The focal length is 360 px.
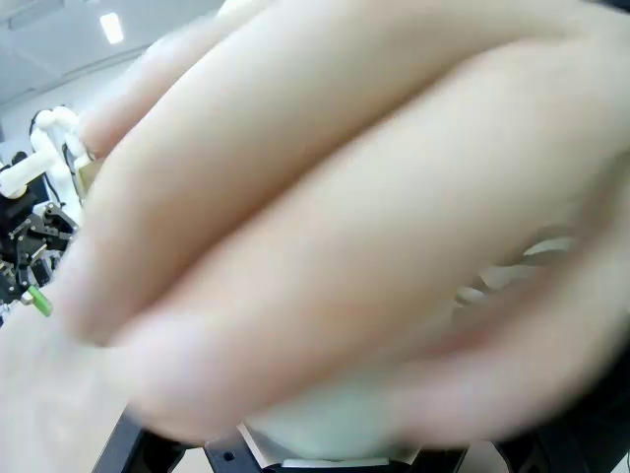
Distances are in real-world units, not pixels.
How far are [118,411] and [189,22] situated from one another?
5.581 metres

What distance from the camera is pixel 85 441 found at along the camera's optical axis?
0.816 feet

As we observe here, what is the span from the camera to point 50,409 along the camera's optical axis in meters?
0.291

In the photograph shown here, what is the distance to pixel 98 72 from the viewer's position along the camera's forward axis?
15.144 ft

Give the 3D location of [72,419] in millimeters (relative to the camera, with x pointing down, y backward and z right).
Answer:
(184, -277, -259)

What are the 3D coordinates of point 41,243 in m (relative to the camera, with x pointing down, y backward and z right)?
(0.001, -0.361, -0.357)

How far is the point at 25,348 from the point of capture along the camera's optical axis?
0.418 metres

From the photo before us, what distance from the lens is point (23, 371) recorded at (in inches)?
14.22

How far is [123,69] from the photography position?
4.761 m

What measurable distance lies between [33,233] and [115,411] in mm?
246

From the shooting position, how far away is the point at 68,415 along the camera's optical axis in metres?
0.283

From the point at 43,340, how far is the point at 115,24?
14.974 ft

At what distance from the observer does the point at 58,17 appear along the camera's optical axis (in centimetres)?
230.3

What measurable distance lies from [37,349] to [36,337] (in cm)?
4.9

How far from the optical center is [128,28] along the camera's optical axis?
3641mm

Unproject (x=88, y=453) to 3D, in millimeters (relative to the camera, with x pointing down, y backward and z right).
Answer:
(191, -236, -211)

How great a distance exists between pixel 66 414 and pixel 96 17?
14.074 feet
